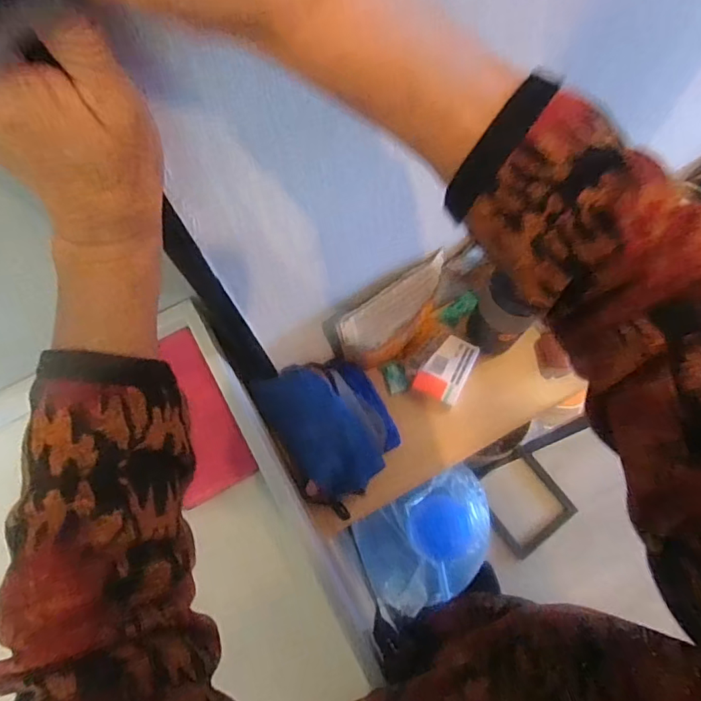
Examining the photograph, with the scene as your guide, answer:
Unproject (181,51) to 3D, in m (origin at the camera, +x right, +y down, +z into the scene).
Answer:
(-0.071, -0.126, 0.218)

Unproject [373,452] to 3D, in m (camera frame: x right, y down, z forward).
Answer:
(0.027, 0.117, 0.564)

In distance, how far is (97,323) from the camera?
0.239m

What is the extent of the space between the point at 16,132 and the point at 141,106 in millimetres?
45

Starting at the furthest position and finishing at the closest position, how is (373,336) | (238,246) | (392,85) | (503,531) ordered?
(503,531), (373,336), (238,246), (392,85)

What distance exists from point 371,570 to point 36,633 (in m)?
0.659

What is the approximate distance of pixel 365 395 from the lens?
614mm

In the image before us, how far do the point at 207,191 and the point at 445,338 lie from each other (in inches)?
15.19

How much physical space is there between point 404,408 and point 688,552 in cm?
44.9

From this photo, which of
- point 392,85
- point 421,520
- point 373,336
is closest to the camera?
point 392,85

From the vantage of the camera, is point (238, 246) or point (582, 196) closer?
point (582, 196)

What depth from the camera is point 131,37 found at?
0.671 feet

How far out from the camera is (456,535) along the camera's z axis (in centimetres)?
79.2

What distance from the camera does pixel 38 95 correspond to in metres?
0.182

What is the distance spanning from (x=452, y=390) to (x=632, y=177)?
1.418 feet

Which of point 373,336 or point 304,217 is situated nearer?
point 304,217

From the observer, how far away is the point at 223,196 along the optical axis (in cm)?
30.2

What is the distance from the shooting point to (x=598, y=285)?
21.2cm

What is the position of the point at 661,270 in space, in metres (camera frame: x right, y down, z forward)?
(0.131, -0.034, 0.204)

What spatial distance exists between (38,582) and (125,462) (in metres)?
0.061

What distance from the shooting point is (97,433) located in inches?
9.30

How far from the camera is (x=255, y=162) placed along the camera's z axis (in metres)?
0.292
